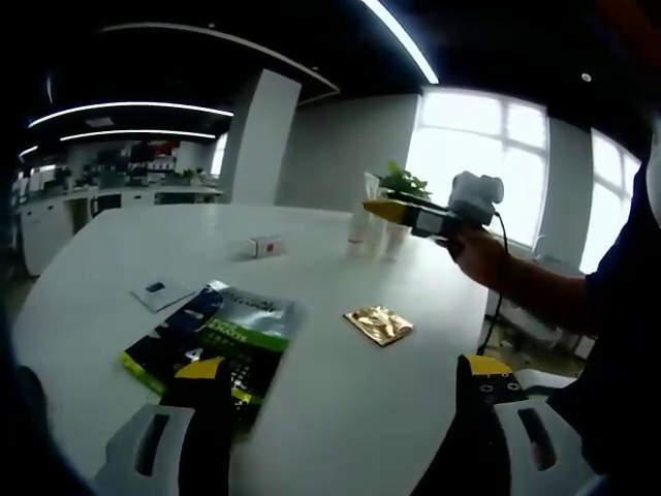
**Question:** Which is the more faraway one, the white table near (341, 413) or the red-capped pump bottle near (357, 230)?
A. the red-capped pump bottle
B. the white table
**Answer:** A.

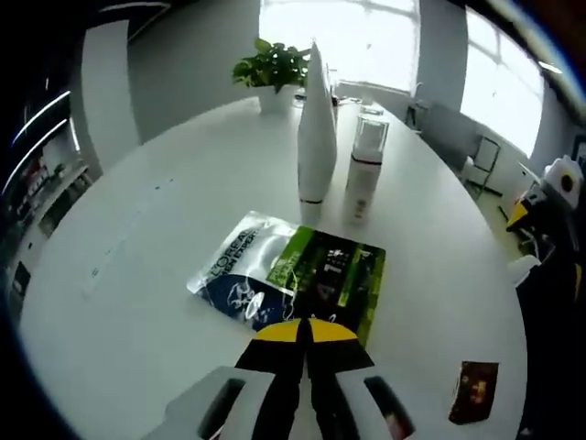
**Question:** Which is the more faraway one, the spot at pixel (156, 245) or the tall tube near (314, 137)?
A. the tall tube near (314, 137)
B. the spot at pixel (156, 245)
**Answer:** B.

